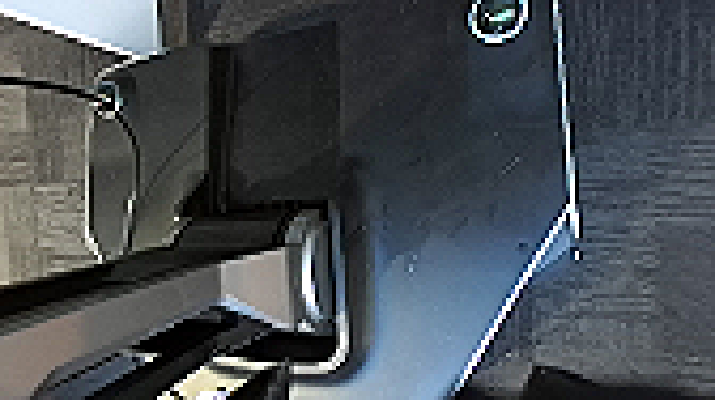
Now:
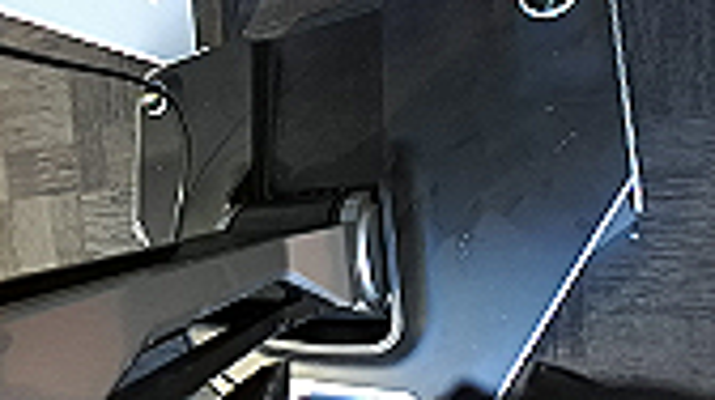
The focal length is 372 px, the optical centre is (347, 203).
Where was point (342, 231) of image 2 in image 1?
[284, 253]
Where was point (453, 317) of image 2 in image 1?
[398, 335]
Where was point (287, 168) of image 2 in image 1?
[241, 179]
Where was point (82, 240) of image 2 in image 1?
[36, 235]
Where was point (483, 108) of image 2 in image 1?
[433, 129]
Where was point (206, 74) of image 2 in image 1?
[161, 77]
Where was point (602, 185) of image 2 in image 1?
[543, 208]
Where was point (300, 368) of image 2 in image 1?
hidden
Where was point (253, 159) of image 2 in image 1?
[207, 169]
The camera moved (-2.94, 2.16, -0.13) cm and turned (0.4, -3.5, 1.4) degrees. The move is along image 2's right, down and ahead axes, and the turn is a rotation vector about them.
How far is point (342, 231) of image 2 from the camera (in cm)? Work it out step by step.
Same point in image 1: (284, 253)
Lens distortion: small
With the camera's turn undone = (284, 253) rotated by (-0.4, 3.5, -1.4) degrees = (308, 256)
Disparity in x = 308 - 342 = -34 px
Pixels from centre = 308 - 347 = -39 px
Depth = (focal length * move right - pixels from centre * move ahead) / disparity = (372 * (-2.94) - (-39) * (-0.13)) / (-34) = (-1093.68 - 5.07) / (-34) = -1098.75 / (-34) = 32.3 cm
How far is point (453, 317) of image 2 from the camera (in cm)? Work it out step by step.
Same point in image 1: (398, 335)
Lens distortion: small
With the camera's turn undone = (398, 335) rotated by (-0.4, 3.5, -1.4) degrees = (425, 338)
Disparity in x = 425 - 453 = -28 px
Pixels from centre = 425 - 347 = 78 px
Depth = (focal length * move right - pixels from centre * move ahead) / disparity = (372 * (-2.94) - 78 * (-0.13)) / (-28) = (-1093.68 - (-10.14)) / (-28) = -1083.54 / (-28) = 38.7 cm
